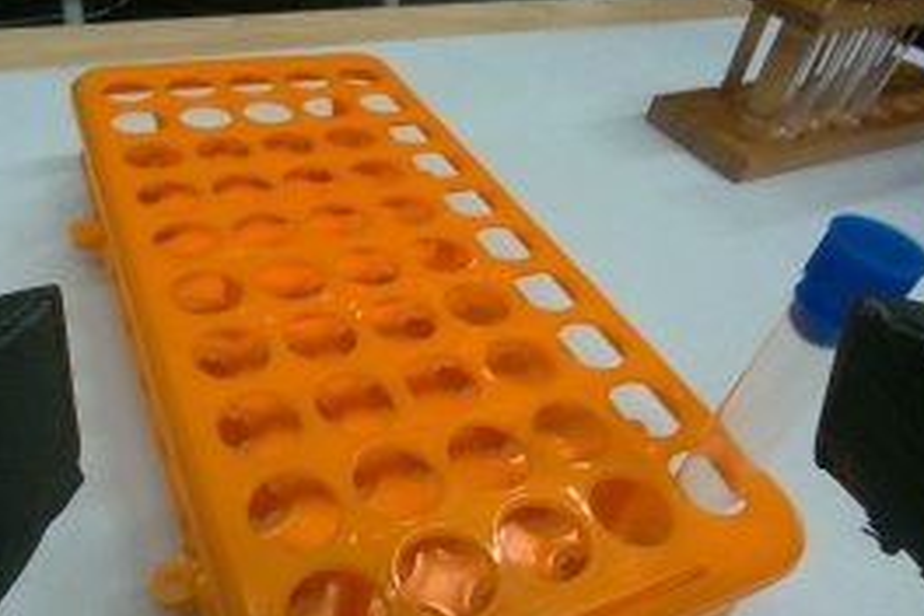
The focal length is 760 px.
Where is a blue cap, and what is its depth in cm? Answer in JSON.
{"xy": [873, 260], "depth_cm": 11.6}
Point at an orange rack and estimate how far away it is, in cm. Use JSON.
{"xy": [428, 421], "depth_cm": 17.2}
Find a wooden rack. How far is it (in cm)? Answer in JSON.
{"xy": [715, 120], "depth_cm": 39.5}
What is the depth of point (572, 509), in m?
0.158
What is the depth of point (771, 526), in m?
0.162
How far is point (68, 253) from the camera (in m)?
0.272
